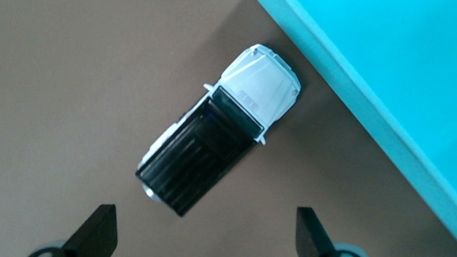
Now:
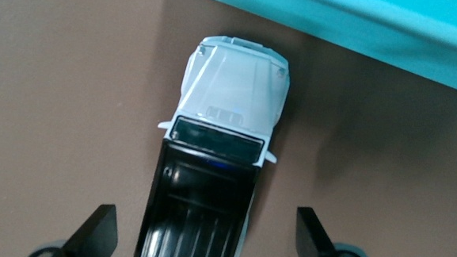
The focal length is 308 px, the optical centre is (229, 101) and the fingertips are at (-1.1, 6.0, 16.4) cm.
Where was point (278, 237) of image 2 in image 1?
[234, 193]
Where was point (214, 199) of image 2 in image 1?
[220, 147]
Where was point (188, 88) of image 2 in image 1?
[233, 71]
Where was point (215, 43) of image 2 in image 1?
[264, 52]
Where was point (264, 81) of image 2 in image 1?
[283, 92]
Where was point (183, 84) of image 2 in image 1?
[230, 66]
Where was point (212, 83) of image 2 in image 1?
[250, 77]
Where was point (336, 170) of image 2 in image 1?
[292, 170]
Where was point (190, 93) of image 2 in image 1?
[233, 75]
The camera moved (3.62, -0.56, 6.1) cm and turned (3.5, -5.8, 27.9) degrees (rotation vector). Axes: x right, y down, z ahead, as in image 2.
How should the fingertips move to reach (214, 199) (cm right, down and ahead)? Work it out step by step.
In image 1: (220, 147)
Lens distortion: small
Without the rotation = (220, 147) rotated by (-3.5, 5.8, -27.9) degrees = (278, 157)
Shift in x = 278 − 214 = 64 px
Pixels from centre = 278 − 229 = 49 px
Depth = (focal length × move right − pixels from centre × move ahead) ÷ shift = (308 × 3.62 − 49 × 6.1) ÷ 64 = (1114.96 − 298.9) ÷ 64 = 816.06 ÷ 64 = 12.8 cm
Right of the camera = (x − centre x) × depth ÷ focal length = (214 − 229) × 12.8 ÷ 308 = -0.6 cm
Down from the camera = (y − centre y) × depth ÷ focal length = (199 − 101) × 12.8 ÷ 308 = 4.1 cm
Offset = (right, down, depth) − fingertips = (-0.6, 4.1, 12.8) − (-1.1, 6.0, 16.4) = (0.5, -1.9, -3.6) cm
Is that point where the fingertips would close? no
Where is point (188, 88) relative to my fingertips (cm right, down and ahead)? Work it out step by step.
In image 1: (233, 71)
Lens distortion: small
Without the rotation = (233, 71) rotated by (-3.5, 5.8, -27.9) degrees = (253, 83)
Shift in x = 253 − 188 = 65 px
Pixels from centre = 253 − 229 = 24 px
Depth = (focal length × move right − pixels from centre × move ahead) ÷ shift = (308 × 3.62 − 24 × 6.1) ÷ 65 = (1114.96 − 146.4) ÷ 65 = 968.56 ÷ 65 = 14.9 cm
Right of the camera = (x − centre x) × depth ÷ focal length = (188 − 229) × 14.9 ÷ 308 = -2.0 cm
Down from the camera = (y − centre y) × depth ÷ focal length = (88 − 101) × 14.9 ÷ 308 = -0.6 cm
Offset = (right, down, depth) − fingertips = (-2.0, -0.6, 14.9) − (-1.1, 6.0, 16.4) = (-0.9, -6.6, -1.5) cm
Is that point where the fingertips would close? no
